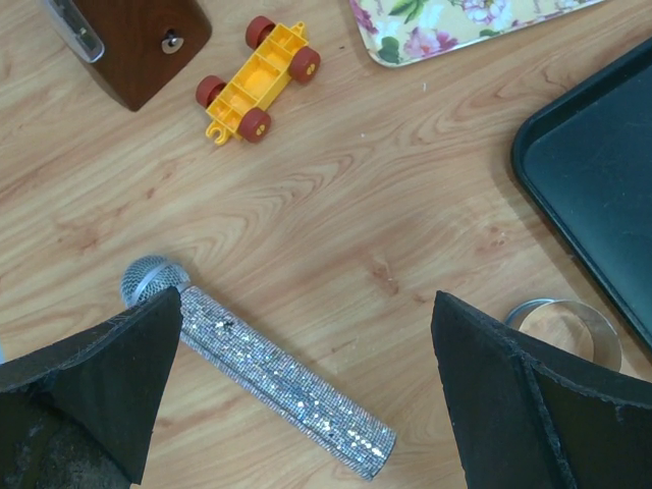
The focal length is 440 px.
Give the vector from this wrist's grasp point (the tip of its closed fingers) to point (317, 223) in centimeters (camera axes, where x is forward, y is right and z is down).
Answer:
(20.6, 0.0, -3.6)

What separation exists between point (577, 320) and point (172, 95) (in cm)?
37.4

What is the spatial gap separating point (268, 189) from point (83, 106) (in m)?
0.194

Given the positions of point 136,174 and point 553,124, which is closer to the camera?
point 553,124

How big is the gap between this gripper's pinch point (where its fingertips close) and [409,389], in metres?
0.213

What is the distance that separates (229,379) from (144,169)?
19.3cm

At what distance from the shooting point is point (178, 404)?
344mm

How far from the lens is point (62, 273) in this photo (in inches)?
14.54

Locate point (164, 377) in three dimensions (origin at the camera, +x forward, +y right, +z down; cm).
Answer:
(13.4, -5.1, 4.1)

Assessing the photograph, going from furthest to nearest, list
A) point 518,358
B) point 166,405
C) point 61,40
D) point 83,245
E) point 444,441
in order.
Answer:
point 61,40 → point 83,245 → point 166,405 → point 444,441 → point 518,358

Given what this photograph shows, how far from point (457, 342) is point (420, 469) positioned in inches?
9.50

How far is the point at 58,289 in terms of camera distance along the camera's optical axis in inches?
14.48

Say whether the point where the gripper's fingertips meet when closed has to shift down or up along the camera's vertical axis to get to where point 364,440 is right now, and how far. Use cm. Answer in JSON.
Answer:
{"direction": "down", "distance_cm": 11.2}

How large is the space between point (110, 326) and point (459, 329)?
0.091m

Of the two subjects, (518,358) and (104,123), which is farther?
(104,123)

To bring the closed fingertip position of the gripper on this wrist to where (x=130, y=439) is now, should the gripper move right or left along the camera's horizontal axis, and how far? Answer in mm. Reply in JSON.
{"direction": "left", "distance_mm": 41}

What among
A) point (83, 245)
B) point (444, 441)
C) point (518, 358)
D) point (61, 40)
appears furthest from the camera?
point (61, 40)

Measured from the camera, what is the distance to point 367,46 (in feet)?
1.177

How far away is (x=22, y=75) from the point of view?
40.2cm

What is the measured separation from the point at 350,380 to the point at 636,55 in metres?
0.317

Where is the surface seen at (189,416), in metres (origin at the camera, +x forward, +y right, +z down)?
(0.342, -0.108, 0.136)

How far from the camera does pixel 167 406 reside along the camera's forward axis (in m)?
0.344

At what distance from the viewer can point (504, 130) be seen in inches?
13.87

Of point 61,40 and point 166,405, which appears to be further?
point 61,40

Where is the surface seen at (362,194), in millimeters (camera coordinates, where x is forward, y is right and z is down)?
(356, 28, -40)

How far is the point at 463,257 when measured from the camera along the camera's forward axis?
341mm

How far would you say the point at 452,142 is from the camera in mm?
355
